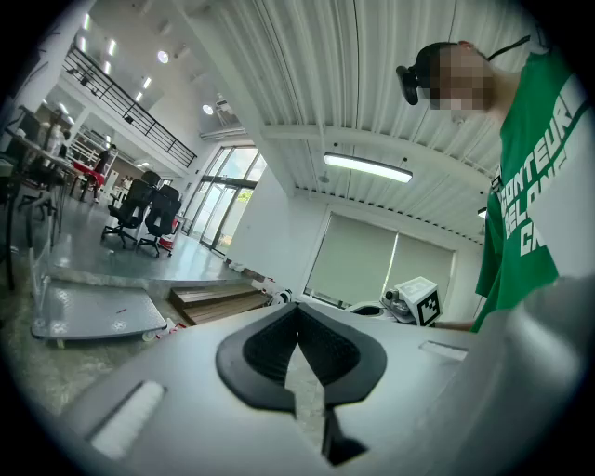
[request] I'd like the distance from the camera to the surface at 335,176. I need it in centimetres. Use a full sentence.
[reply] The distance from the camera to the surface at 335,176 is 259.9 cm.
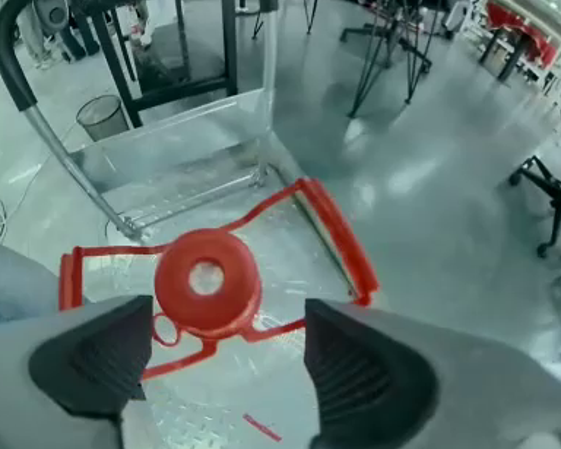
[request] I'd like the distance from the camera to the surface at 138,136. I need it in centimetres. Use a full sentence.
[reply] The distance from the camera to the surface at 138,136 is 35.4 cm.
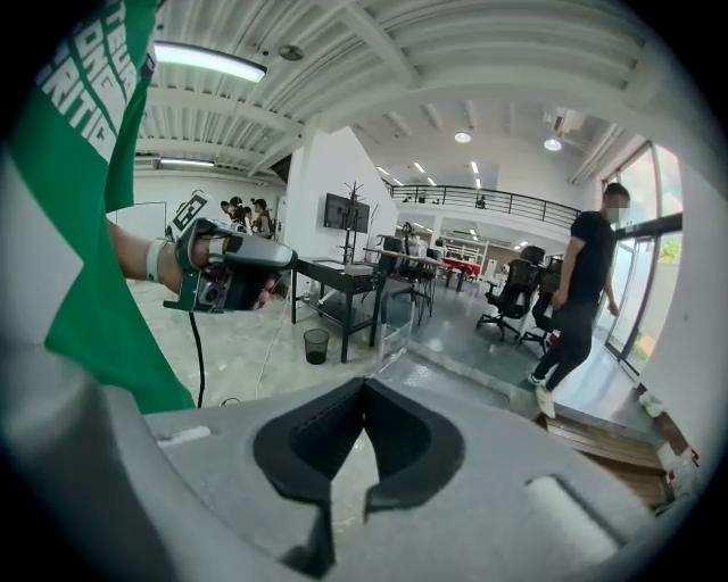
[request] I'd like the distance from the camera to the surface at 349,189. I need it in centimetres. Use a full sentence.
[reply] The distance from the camera to the surface at 349,189 is 351.3 cm.
